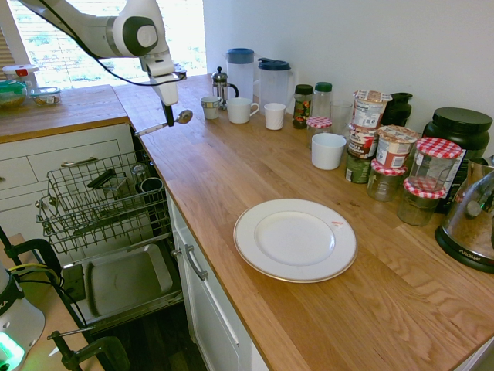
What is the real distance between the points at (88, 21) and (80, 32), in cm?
3.5
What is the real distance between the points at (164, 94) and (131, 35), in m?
0.16
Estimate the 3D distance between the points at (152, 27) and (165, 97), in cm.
16.5
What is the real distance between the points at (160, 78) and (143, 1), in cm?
17.2
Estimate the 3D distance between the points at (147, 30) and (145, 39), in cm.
2.2
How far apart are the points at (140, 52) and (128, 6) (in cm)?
10.6
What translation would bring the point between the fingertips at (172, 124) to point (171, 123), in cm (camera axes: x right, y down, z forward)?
0.0, 0.0, -1.1
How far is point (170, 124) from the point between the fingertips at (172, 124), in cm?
1.2
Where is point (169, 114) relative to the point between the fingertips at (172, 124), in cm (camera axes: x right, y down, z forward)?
-0.1, -2.1, -3.4
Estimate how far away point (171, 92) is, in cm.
78.6
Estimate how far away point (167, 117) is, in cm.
90.3
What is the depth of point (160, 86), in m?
0.77
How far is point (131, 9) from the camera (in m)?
0.69
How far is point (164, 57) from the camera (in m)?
0.79
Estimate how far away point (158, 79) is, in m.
0.77
